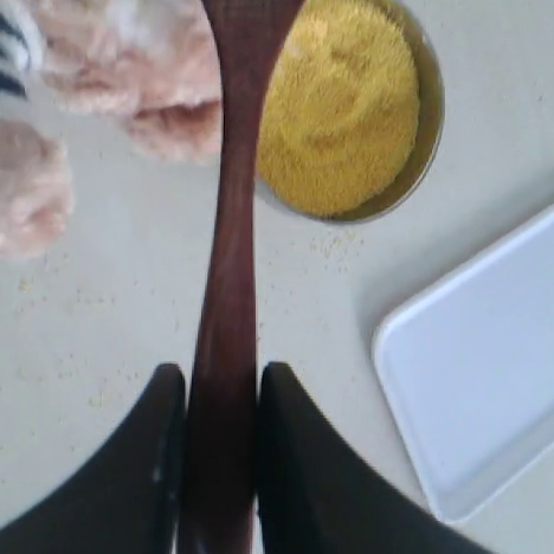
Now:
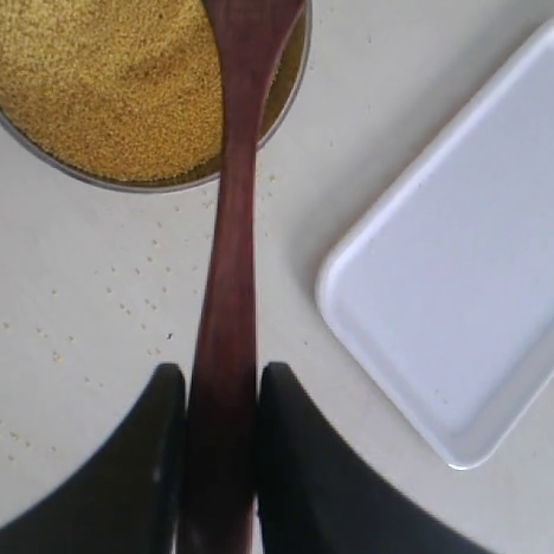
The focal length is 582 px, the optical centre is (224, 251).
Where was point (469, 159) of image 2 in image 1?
[500, 275]
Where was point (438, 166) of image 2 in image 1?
[478, 273]
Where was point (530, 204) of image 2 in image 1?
[536, 325]
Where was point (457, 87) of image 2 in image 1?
[504, 219]
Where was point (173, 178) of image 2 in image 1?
[316, 216]
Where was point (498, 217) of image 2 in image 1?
[511, 328]
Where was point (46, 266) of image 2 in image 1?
[193, 258]
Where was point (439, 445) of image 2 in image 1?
[428, 501]
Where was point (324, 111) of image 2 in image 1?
[409, 207]
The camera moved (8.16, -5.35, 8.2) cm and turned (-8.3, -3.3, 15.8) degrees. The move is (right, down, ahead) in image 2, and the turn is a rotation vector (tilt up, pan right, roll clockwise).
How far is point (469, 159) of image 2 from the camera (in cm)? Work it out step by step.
In image 1: (500, 275)
Lens distortion: small
With the camera's turn undone = (500, 275) rotated by (8.3, 3.3, -15.8) degrees = (530, 106)
Parallax in x = 530 - 469 = 61 px
Pixels from centre = 530 - 224 = 306 px
Depth = (focal length * move right - pixels from centre * move ahead) / parallax = (582 * 8.16 - 306 * 8.2) / 61 = (4749.12 - 2509.2) / 61 = 2239.92 / 61 = 36.7 cm
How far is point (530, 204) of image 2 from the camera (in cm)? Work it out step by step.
In image 1: (536, 325)
Lens distortion: small
With the camera's turn undone = (536, 325) rotated by (8.3, 3.3, -15.8) degrees = (578, 147)
Parallax in y = 147 - 204 = -57 px
Pixels from centre = 147 - 251 = -104 px
Depth = (focal length * move down - pixels from centre * move ahead) / parallax = (582 * (-5.35) - (-104) * 8.2) / (-57) = (-3113.7 - (-852.8)) / (-57) = -2260.9 / (-57) = 39.7 cm
